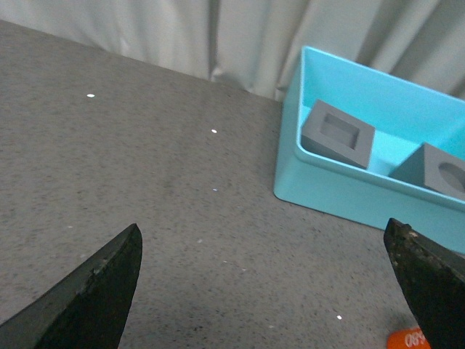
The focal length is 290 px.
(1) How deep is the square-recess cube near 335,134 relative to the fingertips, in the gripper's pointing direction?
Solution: 11 inches
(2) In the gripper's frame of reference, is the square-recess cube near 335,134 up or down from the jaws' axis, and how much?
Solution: down 3 inches
